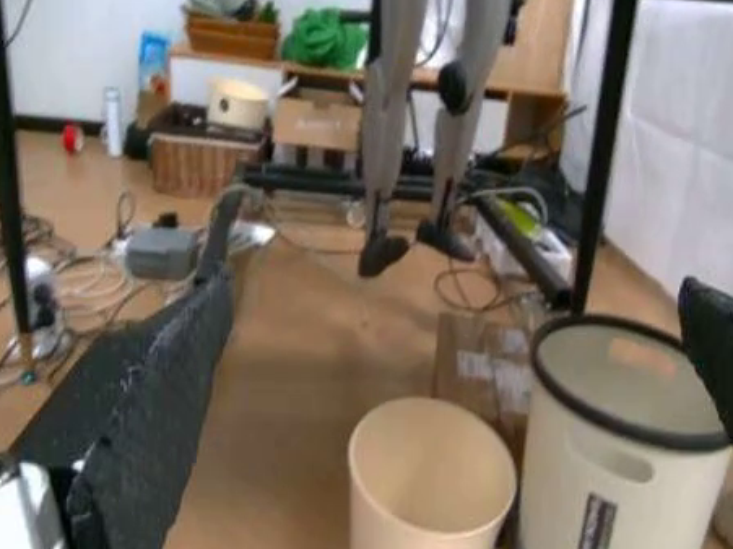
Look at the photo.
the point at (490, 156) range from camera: 2.49 m
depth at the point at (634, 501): 0.49 m
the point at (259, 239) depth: 1.87 m
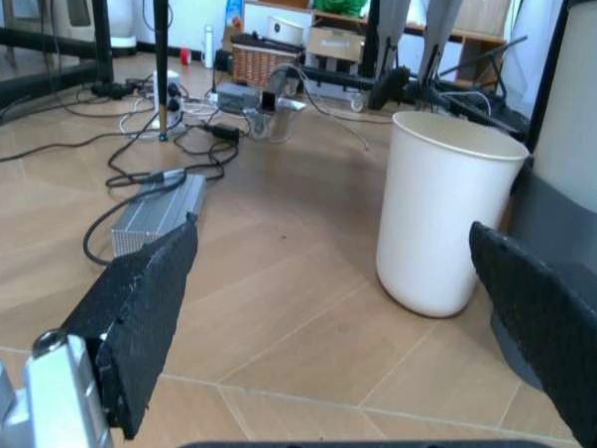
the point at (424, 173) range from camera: 0.51 m
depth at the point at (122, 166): 0.94 m
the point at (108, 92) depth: 1.46 m
